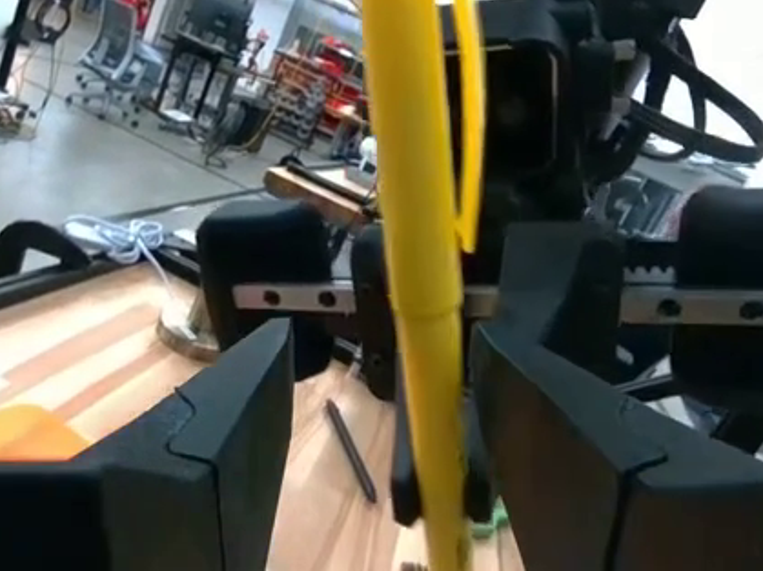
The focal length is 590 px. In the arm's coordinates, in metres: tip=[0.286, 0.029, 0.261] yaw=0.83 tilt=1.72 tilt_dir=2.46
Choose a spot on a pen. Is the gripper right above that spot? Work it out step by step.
Pen: at (410, 244)
Spot straight below the gripper: below the image
Gap right in the image ≈ -0.007 m
Gap up in the image ≈ -0.008 m (measured in the arm's xy plane; from this camera angle, the point appears above the landing spot)
Image right, in the arm's axes = (cos(yaw), sin(yaw)) = (cos(0.83), sin(0.83)) = (0.675, 0.738)
Image up, in the arm's axes = (-sin(yaw), cos(yaw)) = (-0.738, 0.675)
Move = gap right · image right + gap up · image up = -0.007 · (0.675, 0.738) + (-0.008) · (-0.738, 0.675) = (0.001, -0.011) m
Target = tip + move = (0.286, 0.029) + (0.001, -0.011) = (0.287, 0.018) m
Length of the move = √(0.001² + (-0.011)²) = 0.011 m
Lined up (within 0.02 m)? 0.011 < 0.02, so yes
